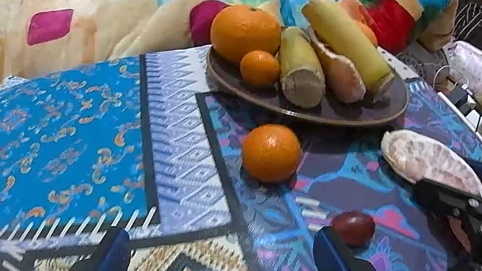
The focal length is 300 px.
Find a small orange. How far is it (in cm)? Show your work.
Location: (271, 152)
Edge pixels: (241, 153), (301, 153)
Apparent size = 301 - 241 = 60 px
Actual size ≈ 3.6 cm
Depth = focal length · actual size / apparent size = 300 · 3.6 / 60 = 18.0 cm
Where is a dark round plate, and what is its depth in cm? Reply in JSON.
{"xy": [332, 107], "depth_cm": 23.4}
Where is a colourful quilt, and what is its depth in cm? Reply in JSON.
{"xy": [71, 13], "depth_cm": 45.5}
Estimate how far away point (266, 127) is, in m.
0.18
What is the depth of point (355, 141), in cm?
21.4
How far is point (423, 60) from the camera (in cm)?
62.6
